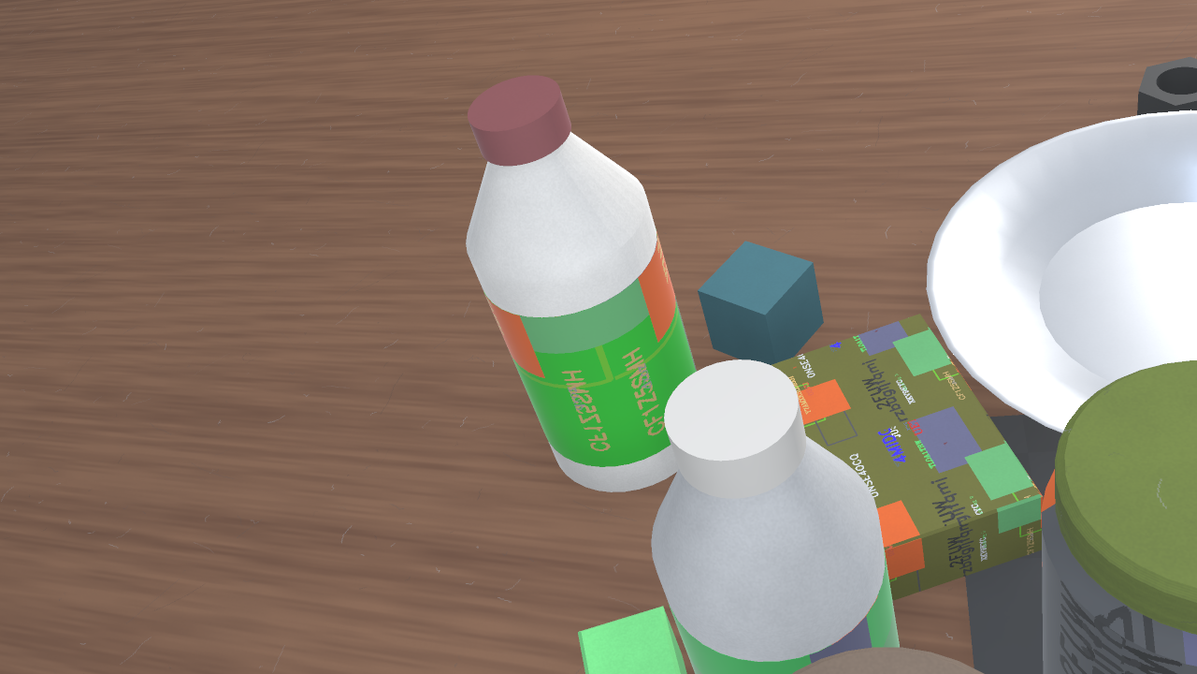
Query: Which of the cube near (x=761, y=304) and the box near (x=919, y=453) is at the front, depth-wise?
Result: the box
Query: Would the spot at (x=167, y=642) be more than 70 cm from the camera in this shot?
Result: no
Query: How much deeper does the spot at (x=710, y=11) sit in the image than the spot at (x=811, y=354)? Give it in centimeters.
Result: about 26.3 cm
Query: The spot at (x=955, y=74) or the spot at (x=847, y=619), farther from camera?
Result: the spot at (x=955, y=74)
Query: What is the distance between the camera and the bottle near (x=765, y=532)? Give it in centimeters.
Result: about 26.5 cm
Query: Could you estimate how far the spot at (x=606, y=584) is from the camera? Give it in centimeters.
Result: about 41.6 cm
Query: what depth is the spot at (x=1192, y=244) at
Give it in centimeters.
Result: about 45.2 cm
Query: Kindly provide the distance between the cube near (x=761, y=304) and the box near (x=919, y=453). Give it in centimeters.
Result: about 9.4 cm
